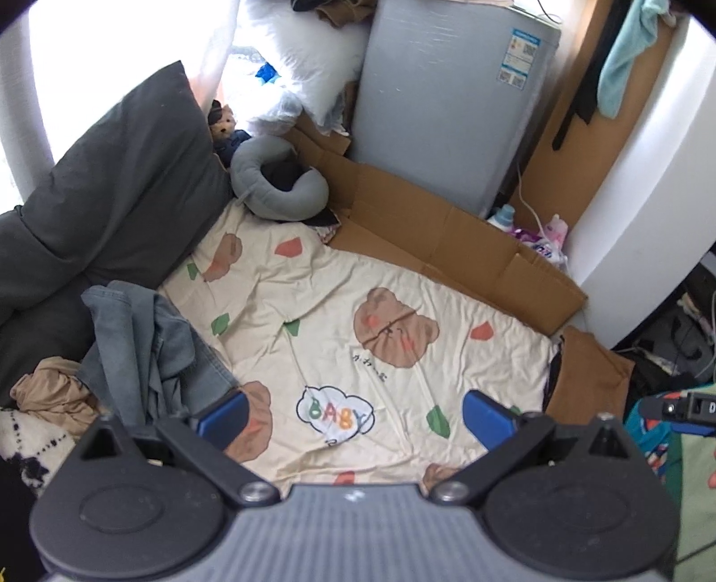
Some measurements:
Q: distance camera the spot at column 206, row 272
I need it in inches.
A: 31.7
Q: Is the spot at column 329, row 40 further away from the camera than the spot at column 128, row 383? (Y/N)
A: Y
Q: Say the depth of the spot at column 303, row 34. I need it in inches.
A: 24.4
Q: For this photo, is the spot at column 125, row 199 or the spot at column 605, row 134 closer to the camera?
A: spot at column 125, row 199
